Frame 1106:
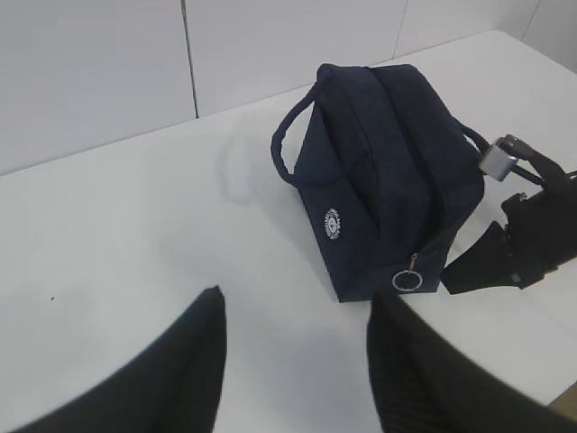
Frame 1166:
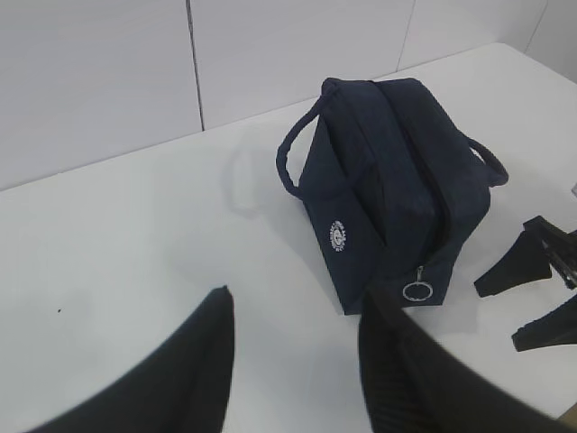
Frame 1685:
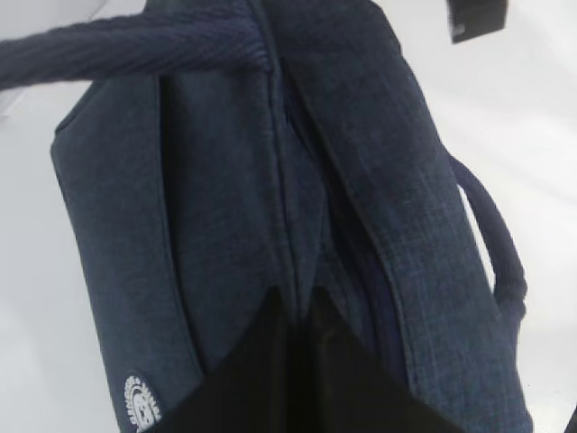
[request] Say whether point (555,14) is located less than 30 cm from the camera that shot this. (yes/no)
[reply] No
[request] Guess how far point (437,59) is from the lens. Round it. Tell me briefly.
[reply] 46 cm or so.
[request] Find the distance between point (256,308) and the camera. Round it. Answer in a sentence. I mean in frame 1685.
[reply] Its depth is about 12 cm.
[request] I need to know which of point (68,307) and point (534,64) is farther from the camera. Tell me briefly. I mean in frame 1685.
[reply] Point (534,64).
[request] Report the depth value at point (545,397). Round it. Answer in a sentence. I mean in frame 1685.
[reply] It's roughly 39 cm from the lens.
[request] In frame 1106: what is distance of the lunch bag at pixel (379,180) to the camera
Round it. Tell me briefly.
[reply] 38 cm.
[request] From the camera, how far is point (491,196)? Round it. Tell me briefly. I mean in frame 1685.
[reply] Looks like 43 cm.
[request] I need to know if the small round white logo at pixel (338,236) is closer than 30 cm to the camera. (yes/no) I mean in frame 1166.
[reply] No
